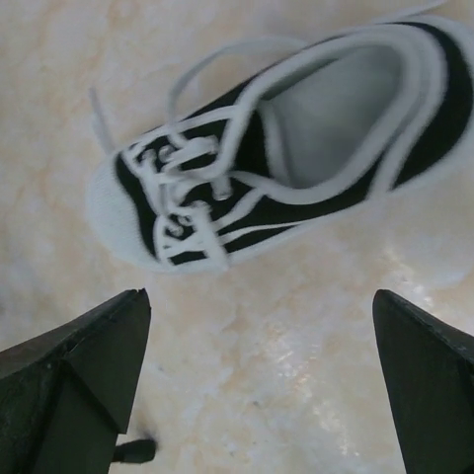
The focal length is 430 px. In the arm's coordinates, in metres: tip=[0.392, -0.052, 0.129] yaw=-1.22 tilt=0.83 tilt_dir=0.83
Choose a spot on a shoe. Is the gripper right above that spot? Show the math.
Shoe: at (278, 168)
Where the gripper would land: (348, 248)
Error right in the image: about -0.019 m
Error up in the image: about 0.045 m
Image right, in the arm's axes = (cos(yaw), sin(yaw)) = (cos(-1.22), sin(-1.22)) = (0.344, -0.939)
Image up, in the arm's axes = (-sin(yaw), cos(yaw)) = (0.939, 0.344)
Move = error right * image right + error up * image up = -0.019 * (0.344, -0.939) + 0.045 * (0.939, 0.344) = (0.036, 0.033) m
New position = tip + move = (0.392, -0.052) + (0.036, 0.033) = (0.428, -0.019) m
Length of the move = sqrt(0.036^2 + 0.033^2) = 0.049 m
Lined up (within 0.02 m)? 0.049 >= 0.02, so no
